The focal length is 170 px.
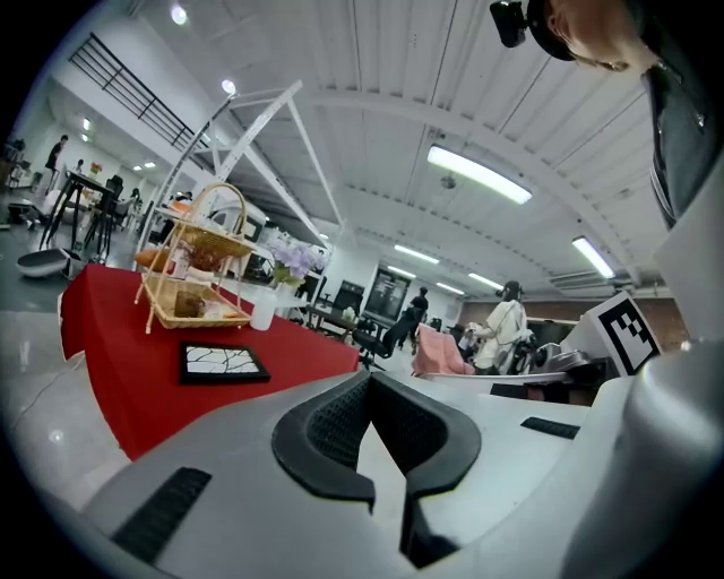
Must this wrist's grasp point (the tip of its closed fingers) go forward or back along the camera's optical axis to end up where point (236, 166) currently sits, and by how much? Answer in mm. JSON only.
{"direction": "forward", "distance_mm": 653}

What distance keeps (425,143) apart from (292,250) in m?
2.17

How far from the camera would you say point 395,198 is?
9.740 feet

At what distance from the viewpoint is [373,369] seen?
222.2 centimetres

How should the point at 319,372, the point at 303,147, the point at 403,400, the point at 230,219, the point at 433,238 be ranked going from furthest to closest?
the point at 433,238 → the point at 303,147 → the point at 230,219 → the point at 319,372 → the point at 403,400

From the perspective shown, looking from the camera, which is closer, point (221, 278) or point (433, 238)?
point (221, 278)

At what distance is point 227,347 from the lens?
283 millimetres

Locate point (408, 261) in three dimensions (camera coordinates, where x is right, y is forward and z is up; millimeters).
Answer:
(1123, 4404, 673)

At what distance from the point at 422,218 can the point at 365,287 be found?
2.09 meters

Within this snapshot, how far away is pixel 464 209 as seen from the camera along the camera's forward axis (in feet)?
8.13

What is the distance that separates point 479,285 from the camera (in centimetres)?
429.5

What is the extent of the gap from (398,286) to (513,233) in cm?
277.1

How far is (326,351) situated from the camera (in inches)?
20.76

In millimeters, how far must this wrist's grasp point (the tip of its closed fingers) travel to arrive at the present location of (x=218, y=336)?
395

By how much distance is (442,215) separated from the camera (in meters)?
2.89

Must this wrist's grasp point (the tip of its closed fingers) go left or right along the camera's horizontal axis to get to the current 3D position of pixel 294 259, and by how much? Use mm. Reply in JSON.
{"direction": "left", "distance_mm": 193}

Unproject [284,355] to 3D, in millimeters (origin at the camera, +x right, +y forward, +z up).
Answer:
(-202, 382, -169)

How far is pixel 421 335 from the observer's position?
2124mm

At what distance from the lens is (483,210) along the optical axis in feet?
7.48

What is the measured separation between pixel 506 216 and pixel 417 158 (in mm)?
1640

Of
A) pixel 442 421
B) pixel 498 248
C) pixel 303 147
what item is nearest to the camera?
pixel 442 421

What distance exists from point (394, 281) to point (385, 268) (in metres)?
0.41

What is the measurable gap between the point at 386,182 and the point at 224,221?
2.53 metres

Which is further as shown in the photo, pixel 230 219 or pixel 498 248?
pixel 498 248

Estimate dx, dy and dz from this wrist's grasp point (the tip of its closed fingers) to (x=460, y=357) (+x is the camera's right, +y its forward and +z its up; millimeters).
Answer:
(1233, 1876, -877)

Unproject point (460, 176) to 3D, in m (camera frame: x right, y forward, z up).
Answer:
(1.257, 1.872, 1.470)
